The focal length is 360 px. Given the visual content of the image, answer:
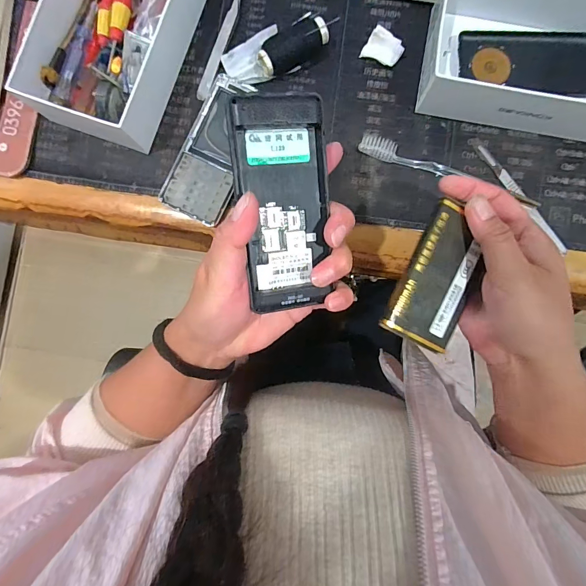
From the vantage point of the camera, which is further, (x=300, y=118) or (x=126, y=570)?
(x=300, y=118)

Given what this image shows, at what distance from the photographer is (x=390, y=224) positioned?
323 mm

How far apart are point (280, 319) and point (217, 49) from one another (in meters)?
0.261

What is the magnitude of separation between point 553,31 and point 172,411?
1.520 feet

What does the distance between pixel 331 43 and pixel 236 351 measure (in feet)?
0.954

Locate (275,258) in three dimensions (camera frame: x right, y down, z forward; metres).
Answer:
(-0.011, -0.023, 0.236)

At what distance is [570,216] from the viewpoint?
0.321 metres

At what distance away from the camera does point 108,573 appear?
0.174 meters

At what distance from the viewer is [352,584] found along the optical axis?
18.1cm

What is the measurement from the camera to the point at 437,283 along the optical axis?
0.245 m

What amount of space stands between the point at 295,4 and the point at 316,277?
0.276 meters

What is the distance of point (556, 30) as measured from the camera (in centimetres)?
31.2

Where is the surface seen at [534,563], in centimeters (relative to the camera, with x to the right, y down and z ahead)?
(11.5, 12.8, 17.1)

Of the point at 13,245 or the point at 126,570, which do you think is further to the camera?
the point at 13,245

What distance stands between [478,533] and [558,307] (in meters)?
0.137

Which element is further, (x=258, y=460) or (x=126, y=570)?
(x=258, y=460)

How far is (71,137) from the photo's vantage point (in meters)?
0.332

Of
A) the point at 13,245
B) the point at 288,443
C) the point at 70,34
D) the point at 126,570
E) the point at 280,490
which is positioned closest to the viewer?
the point at 126,570

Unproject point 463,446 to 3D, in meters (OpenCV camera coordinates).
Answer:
(0.113, 0.100, 0.237)

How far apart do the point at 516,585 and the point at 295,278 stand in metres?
0.196

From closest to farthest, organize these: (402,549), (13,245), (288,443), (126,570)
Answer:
(126,570) < (402,549) < (288,443) < (13,245)

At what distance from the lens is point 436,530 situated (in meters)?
0.197

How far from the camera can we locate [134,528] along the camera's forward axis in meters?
0.191
